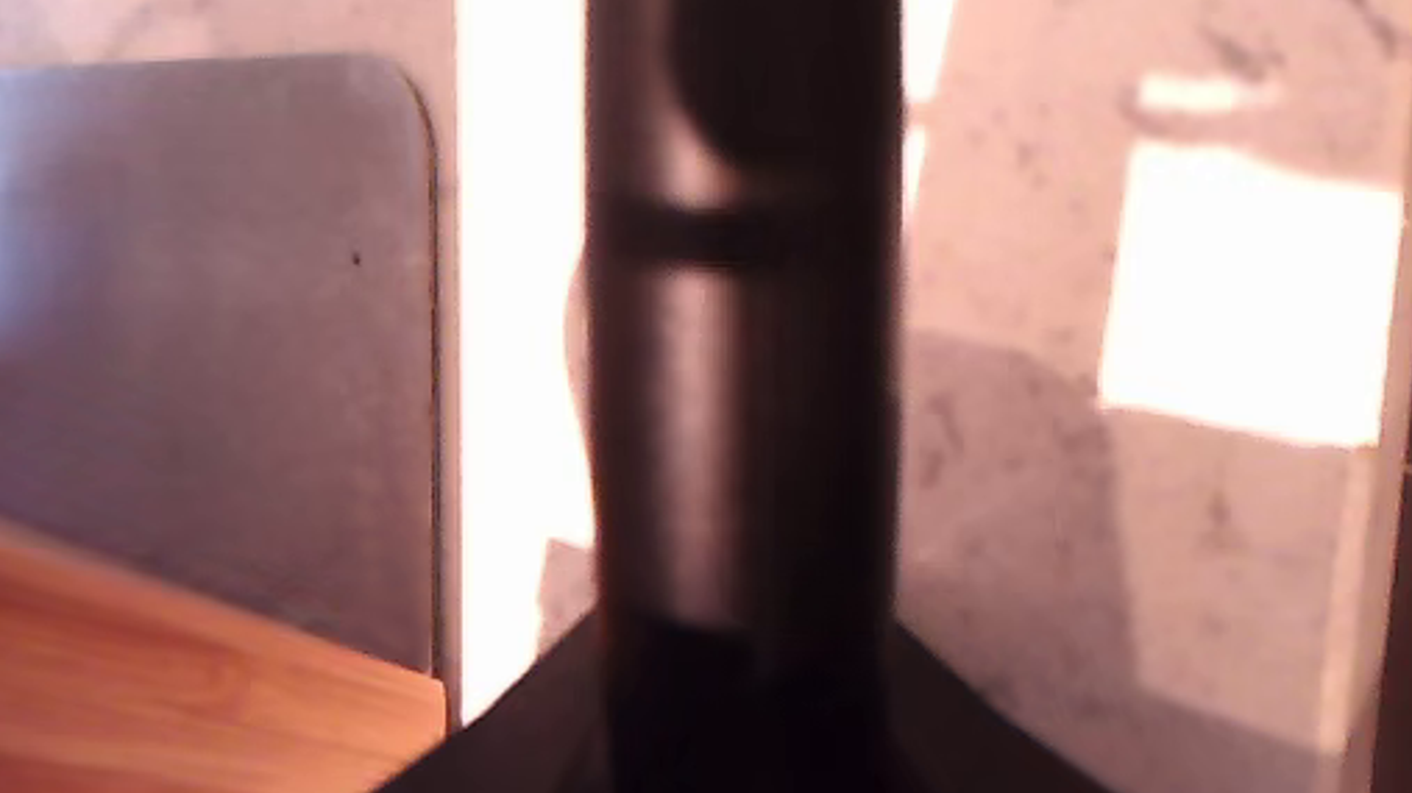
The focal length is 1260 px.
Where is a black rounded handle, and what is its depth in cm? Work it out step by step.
Pixel: (742, 215)
Opposite edges: (589, 363), (895, 363)
Apparent span = 895 − 589 = 306 px
Actual span ≈ 1.7 cm
Distance from the camera = focal length × actual span / apparent span = 1260 × 1.7 / 306 = 7.0 cm
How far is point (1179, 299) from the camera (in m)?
0.118
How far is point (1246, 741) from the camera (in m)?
0.111
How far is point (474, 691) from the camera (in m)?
0.167
